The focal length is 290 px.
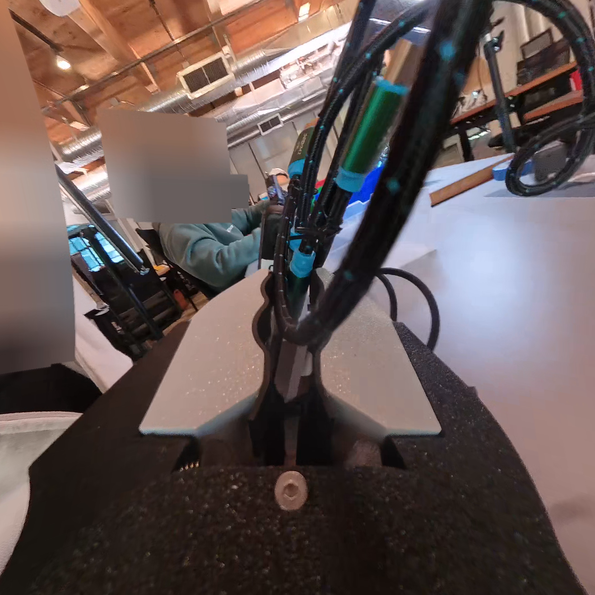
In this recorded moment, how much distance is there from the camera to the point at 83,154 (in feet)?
13.887

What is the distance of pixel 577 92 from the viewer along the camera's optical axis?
159.1 cm

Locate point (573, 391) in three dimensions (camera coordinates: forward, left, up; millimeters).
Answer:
(188, -177, -60)

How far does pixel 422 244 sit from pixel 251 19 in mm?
5475

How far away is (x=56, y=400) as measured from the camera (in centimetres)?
20.9

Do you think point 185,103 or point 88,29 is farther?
point 185,103

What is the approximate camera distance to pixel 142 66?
12.615 feet

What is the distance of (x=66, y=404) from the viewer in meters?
0.212

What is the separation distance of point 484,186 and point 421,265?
1.352 ft

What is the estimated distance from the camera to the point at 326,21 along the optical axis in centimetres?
401.6

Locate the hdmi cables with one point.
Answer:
(399,170)

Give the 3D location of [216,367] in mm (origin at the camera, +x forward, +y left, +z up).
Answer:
(78, 22, -19)

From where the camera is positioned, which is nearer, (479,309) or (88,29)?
(479,309)

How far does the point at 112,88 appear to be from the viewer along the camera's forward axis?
4.221m

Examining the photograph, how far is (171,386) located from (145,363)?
0.039 feet

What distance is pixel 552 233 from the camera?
37.0cm

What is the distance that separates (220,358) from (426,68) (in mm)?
77

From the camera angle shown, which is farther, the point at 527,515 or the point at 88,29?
the point at 88,29
